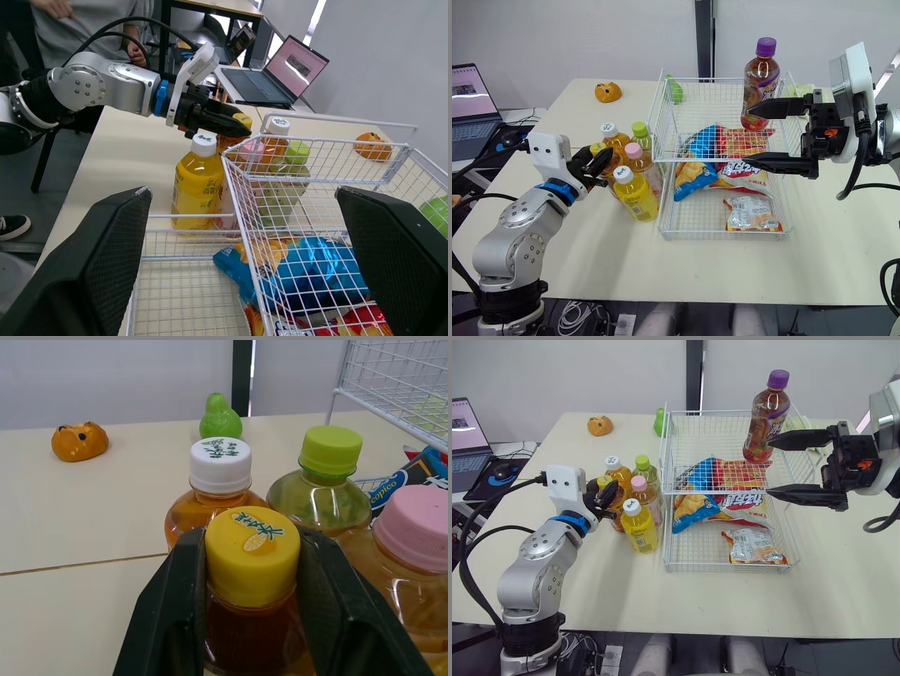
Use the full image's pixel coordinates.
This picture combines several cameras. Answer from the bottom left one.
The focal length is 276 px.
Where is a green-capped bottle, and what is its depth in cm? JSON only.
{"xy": [330, 452], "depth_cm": 13.7}
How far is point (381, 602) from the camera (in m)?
0.061
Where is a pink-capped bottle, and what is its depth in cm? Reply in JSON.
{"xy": [420, 524], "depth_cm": 9.0}
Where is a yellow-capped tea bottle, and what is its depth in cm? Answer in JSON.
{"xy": [252, 550], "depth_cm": 8.1}
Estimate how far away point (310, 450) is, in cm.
14.3
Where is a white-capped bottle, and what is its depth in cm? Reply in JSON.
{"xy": [220, 465], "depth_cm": 12.0}
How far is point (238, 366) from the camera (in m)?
0.660
